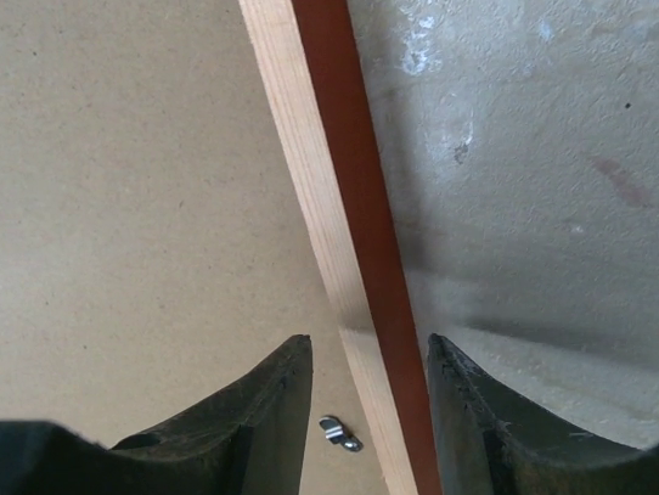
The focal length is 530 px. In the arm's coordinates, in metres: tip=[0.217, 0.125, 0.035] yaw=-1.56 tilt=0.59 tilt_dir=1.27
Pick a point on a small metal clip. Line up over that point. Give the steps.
Small metal clip: pixel (337, 436)
Going straight down, the gripper lands at: (376, 339)
Error right in the image ≈ -0.020 m
Error up in the image ≈ -0.066 m
Image right, in the arm's axes = (cos(yaw), sin(yaw)) = (cos(-1.56), sin(-1.56)) = (0.011, -1.000)
Image up, in the arm's axes = (-sin(yaw), cos(yaw)) = (1.000, 0.011)
Move = error right * image right + error up * image up = -0.020 * (0.011, -1.000) + (-0.066) * (1.000, 0.011) = (-0.066, 0.019) m
New position = tip + move = (0.217, 0.125) + (-0.066, 0.019) = (0.151, 0.144) m
Distance to move = sqrt((-0.066)^2 + 0.019^2) = 0.069 m
Already lined up (within 0.02 m)? 0.069 >= 0.02, so no
